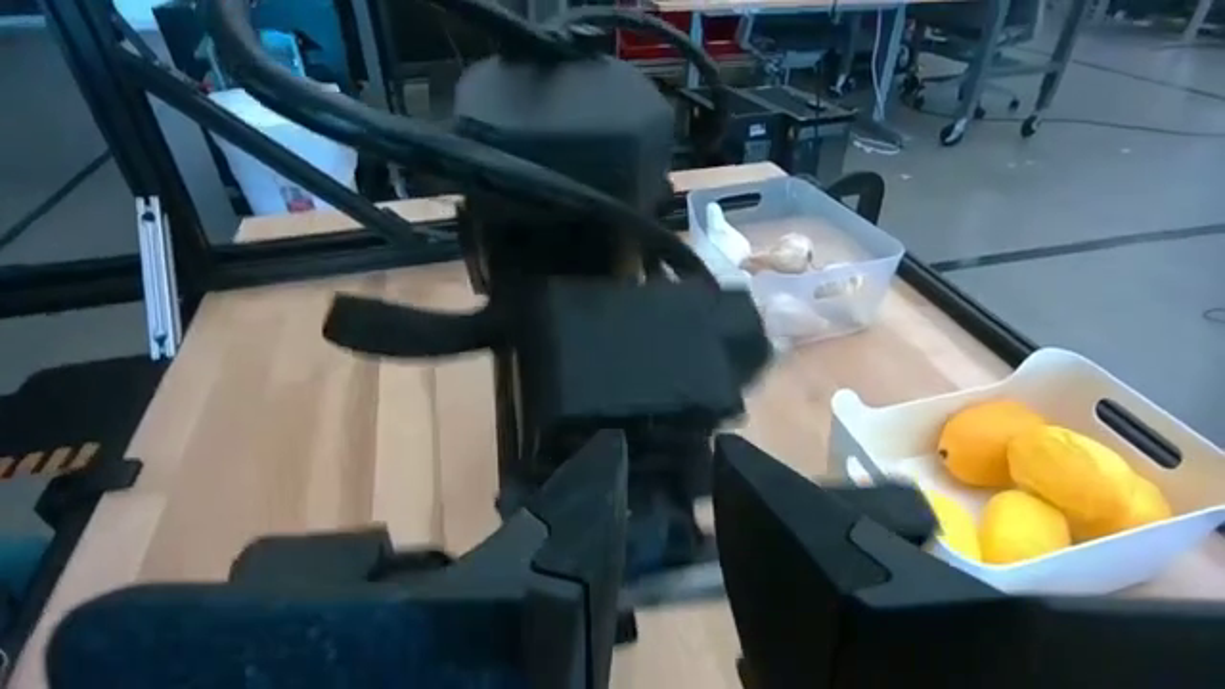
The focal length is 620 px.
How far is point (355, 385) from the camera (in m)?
0.531
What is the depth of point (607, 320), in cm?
14.2
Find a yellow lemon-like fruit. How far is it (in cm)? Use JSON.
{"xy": [1069, 469], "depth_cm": 34.8}
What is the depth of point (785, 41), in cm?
352.0
